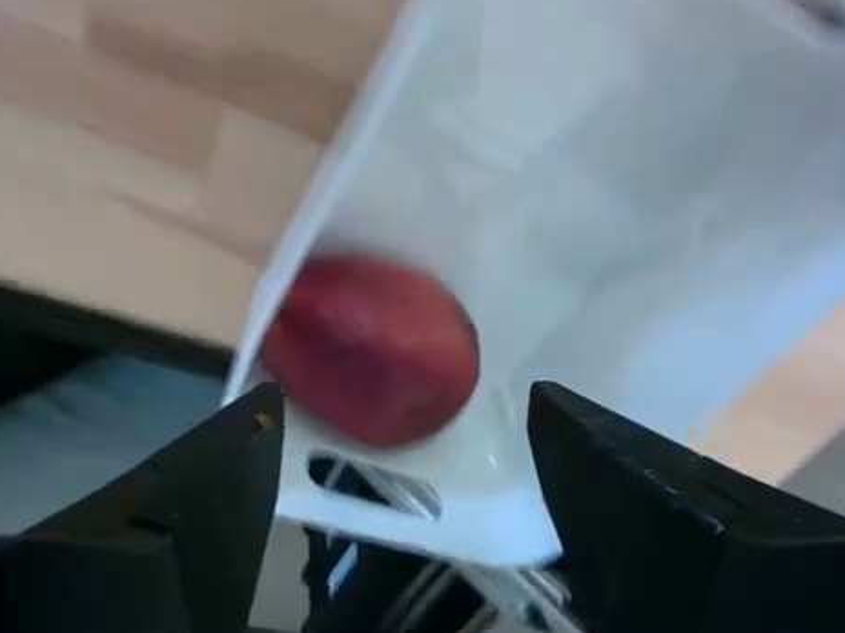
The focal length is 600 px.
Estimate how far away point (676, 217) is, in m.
0.222
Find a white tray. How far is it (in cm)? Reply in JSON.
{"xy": [649, 160], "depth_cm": 21.9}
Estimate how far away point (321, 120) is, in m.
0.203
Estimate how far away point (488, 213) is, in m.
0.227
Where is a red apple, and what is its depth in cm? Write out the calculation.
Pixel: (370, 344)
Opposite edges: (284, 301), (468, 397)
Apparent size = sqrt((468 - 284)**2 + (397 - 301)**2) = 208 px
Physical size ~ 7.1 cm
Depth = focal length * physical size / apparent size = 600 * 7.1 / 208 = 20.5 cm
